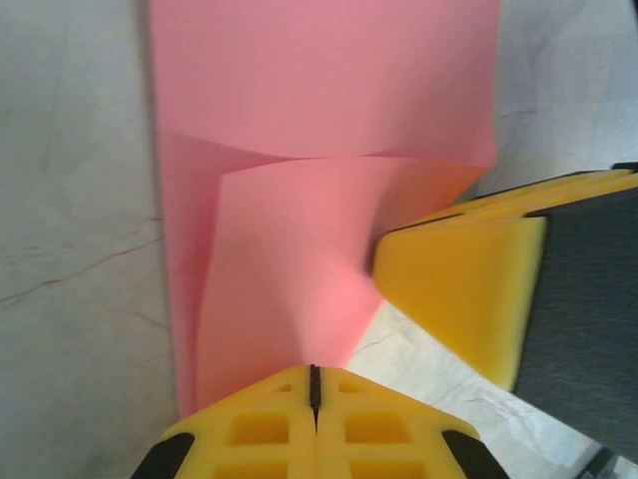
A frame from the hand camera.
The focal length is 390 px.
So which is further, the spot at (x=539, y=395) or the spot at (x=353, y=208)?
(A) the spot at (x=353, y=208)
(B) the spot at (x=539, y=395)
A
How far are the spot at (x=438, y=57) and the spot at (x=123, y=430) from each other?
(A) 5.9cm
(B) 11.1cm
B
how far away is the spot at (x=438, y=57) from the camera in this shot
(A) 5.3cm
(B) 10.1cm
B
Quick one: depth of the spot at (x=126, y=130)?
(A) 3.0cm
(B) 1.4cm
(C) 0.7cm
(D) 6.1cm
D
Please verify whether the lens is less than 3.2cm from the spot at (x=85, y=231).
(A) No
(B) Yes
A
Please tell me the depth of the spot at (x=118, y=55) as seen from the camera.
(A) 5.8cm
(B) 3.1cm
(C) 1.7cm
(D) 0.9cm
A
